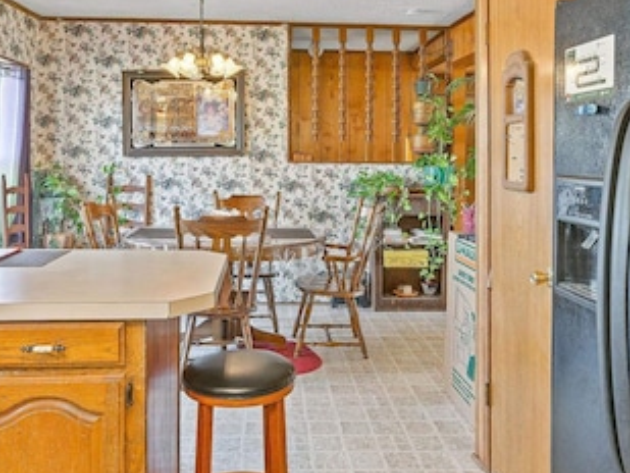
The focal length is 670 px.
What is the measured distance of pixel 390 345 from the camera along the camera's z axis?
15.4 feet

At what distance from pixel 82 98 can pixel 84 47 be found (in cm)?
44

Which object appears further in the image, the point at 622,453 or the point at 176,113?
the point at 176,113

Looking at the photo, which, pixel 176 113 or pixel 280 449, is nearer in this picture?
pixel 280 449

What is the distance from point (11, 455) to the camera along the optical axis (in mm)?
1803

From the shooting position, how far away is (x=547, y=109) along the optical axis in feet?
7.06

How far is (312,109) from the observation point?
20.9 feet

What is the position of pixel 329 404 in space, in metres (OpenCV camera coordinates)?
(0.07, 0.87, 3.60)

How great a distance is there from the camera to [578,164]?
153cm

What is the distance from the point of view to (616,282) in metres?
1.18

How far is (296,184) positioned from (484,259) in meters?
3.24

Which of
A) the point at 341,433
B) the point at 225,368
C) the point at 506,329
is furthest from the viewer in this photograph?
the point at 341,433

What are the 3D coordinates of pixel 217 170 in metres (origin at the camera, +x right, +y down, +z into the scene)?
(-0.86, -0.59, 5.76)

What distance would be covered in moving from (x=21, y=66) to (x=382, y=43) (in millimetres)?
3220

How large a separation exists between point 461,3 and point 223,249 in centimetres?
269

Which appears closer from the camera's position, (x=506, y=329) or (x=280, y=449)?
(x=280, y=449)

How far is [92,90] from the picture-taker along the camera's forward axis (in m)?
5.58

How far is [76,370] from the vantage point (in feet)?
5.86

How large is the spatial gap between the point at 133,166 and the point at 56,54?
1160 millimetres

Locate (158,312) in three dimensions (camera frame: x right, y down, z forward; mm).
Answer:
(-416, 197, 1767)

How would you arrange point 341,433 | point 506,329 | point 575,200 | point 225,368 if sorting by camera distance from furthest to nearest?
point 341,433, point 506,329, point 225,368, point 575,200

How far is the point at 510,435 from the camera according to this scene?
2594 mm

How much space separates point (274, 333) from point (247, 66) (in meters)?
2.40
